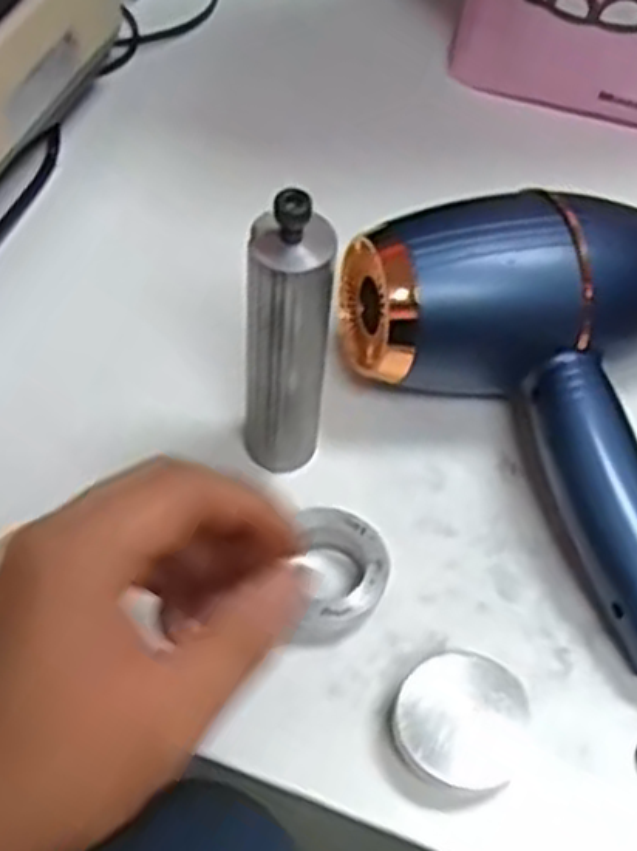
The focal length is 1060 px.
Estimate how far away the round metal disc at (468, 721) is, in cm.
37.8
